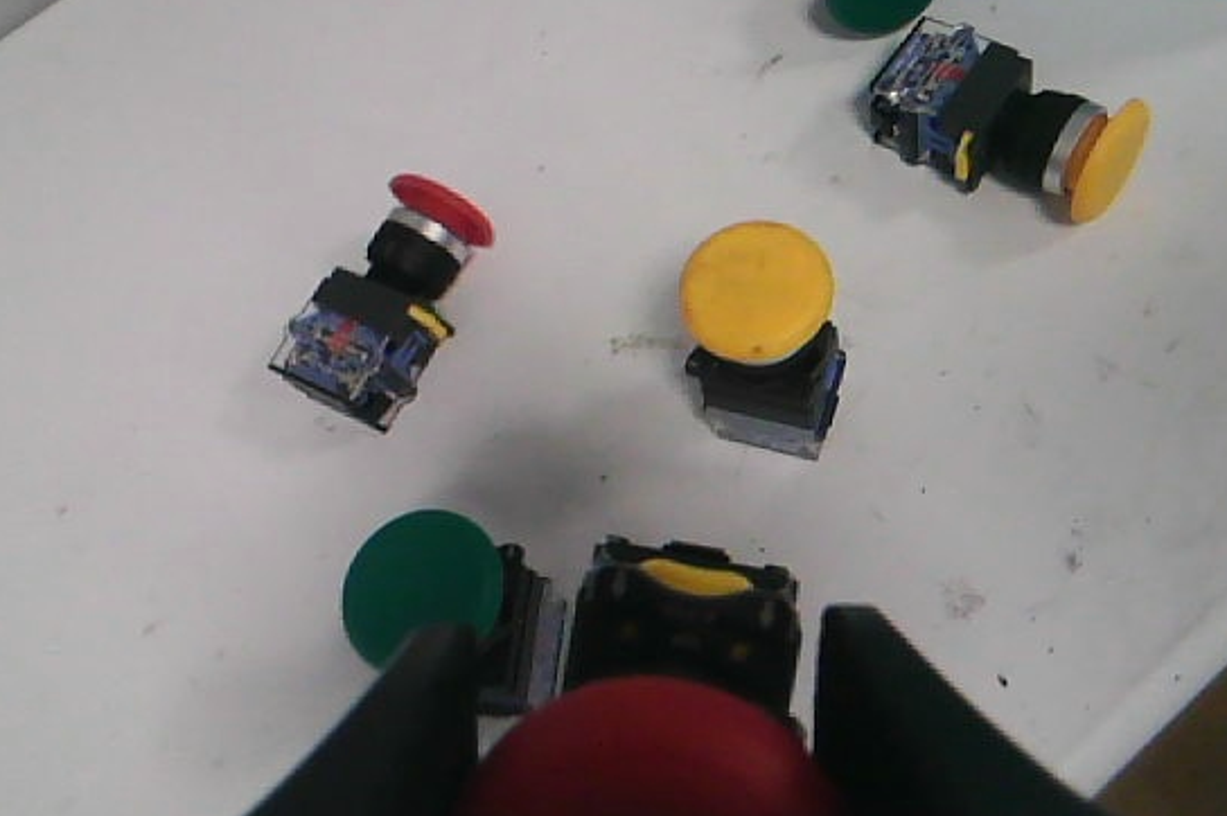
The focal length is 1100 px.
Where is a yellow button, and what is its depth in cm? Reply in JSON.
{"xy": [756, 285], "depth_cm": 25.2}
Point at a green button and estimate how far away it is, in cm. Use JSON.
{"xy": [431, 566], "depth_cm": 24.4}
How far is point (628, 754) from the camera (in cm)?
8.5
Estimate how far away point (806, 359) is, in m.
0.269
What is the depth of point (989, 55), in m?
0.317
